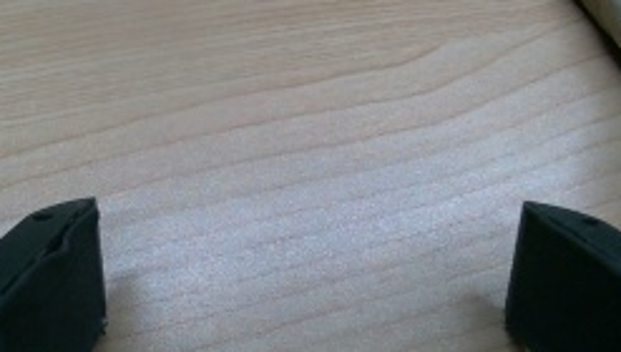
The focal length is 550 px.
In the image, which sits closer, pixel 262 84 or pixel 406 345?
pixel 406 345

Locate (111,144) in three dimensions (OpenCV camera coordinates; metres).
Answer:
(-0.044, -0.007, 0.119)

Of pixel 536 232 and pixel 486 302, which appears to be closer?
pixel 536 232

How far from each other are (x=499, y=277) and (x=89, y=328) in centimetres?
7.7

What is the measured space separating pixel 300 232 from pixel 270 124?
0.091ft

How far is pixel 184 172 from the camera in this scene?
0.383 ft

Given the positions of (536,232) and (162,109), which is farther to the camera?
(162,109)

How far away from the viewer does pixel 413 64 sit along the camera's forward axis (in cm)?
13.8

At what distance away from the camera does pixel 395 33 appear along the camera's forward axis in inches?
5.63

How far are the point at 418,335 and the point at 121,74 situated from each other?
8.9 centimetres

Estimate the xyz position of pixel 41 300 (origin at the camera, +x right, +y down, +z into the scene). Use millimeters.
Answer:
(-34, 16, 66)

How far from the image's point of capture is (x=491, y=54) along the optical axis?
142 mm

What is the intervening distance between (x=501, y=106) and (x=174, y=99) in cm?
7.6

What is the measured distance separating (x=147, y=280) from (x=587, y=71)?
0.115 metres

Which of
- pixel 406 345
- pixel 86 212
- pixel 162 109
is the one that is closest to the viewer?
pixel 86 212

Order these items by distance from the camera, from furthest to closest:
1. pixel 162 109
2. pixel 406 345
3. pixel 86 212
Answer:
1. pixel 162 109
2. pixel 406 345
3. pixel 86 212

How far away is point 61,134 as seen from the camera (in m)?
0.119

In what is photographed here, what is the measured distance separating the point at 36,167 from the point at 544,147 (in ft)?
0.370

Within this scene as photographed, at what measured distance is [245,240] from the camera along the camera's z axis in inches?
4.32

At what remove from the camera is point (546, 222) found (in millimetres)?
83

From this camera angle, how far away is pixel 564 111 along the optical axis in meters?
0.134

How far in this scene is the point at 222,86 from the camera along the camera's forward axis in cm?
13.0

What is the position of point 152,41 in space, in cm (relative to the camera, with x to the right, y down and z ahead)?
(-4.0, -3.4, 13.5)
